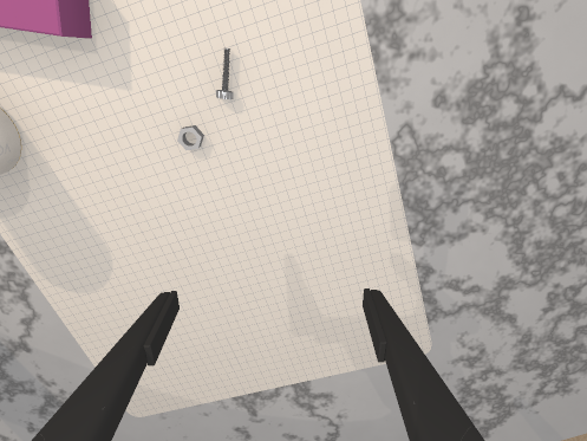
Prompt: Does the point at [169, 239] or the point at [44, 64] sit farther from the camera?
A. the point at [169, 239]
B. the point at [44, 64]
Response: A

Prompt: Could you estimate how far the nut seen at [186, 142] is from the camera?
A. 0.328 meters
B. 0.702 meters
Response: A

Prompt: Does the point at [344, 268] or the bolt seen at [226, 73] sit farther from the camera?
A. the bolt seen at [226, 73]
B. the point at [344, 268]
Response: B

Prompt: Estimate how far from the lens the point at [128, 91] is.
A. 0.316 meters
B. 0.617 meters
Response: A

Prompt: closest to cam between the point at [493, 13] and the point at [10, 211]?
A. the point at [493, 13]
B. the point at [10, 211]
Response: A

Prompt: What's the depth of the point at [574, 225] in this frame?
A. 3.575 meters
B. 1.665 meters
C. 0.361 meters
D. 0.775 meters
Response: C

